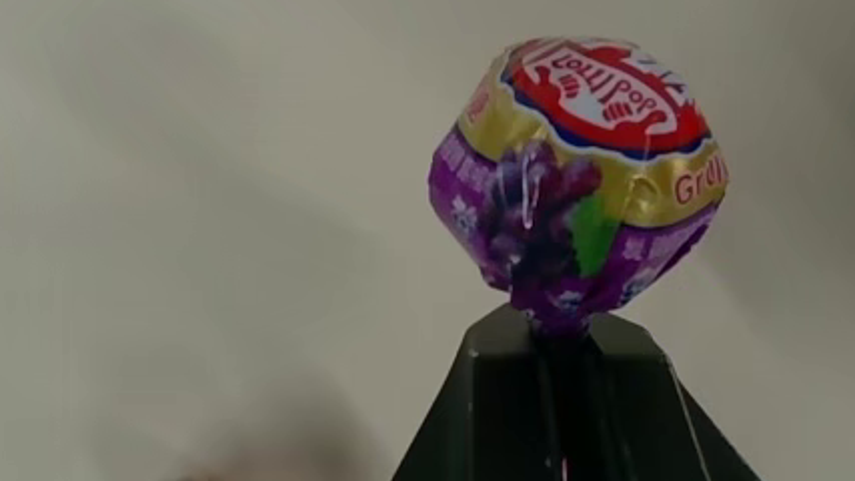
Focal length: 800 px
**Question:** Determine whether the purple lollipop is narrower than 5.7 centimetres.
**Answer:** Yes.

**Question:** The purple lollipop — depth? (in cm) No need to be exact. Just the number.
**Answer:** 7

